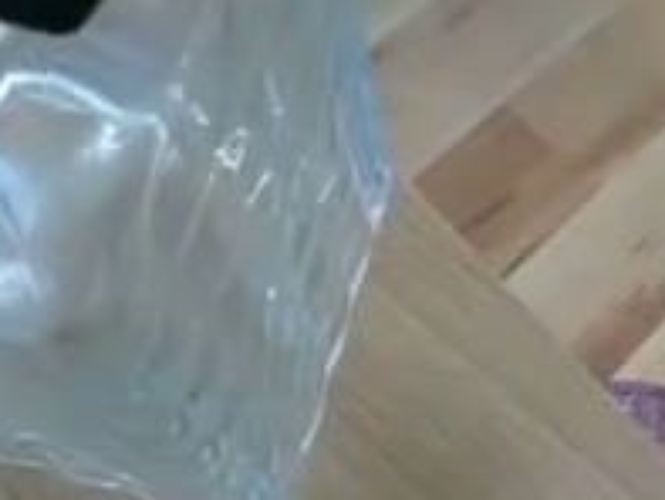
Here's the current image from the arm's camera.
Estimate how far from the lens pixel column 659, row 32 is.
Approximately 39.8 centimetres.
Estimate how far from the lens pixel column 427, row 478 is.
Approximately 15.1 centimetres.
Estimate how far from the lens pixel column 5, row 136 is.
Approximately 8.6 centimetres.
